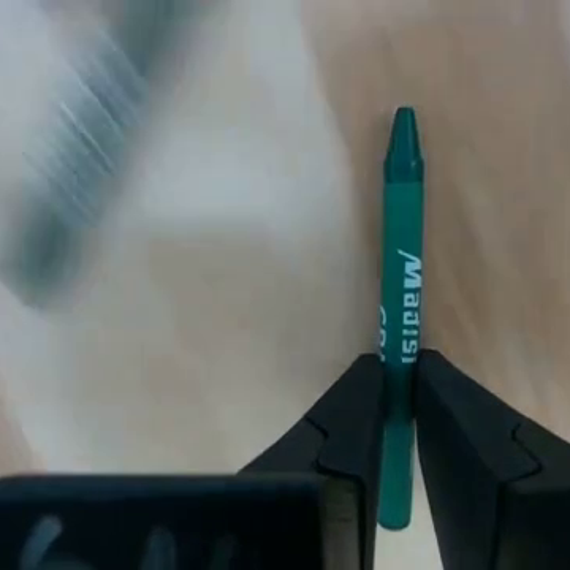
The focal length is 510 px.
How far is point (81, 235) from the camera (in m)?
0.101
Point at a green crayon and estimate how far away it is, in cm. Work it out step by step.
Pixel: (396, 317)
Edges: (395, 529), (406, 107)
Apparent span = sqrt((406 - 395)**2 + (529 - 107)**2) = 422 px
Actual span ~ 8.5 cm
Depth = focal length * actual span / apparent span = 510 * 8.5 / 422 = 10.3 cm
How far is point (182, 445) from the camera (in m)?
0.114
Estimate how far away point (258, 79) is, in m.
0.093
